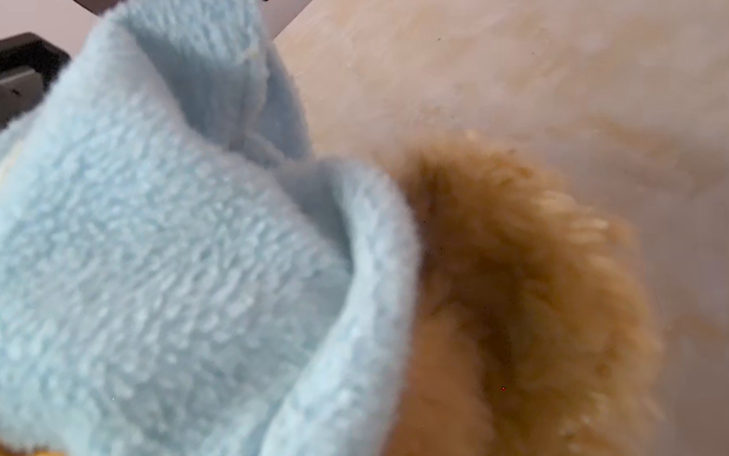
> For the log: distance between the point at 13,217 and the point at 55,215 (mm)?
about 6 millimeters
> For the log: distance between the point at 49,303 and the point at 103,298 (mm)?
about 7 millimeters
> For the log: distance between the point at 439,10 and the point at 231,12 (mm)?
about 387 millimeters
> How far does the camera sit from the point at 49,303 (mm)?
about 61 millimeters
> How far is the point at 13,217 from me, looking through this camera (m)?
about 0.064 meters
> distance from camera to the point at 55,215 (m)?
about 0.063 meters
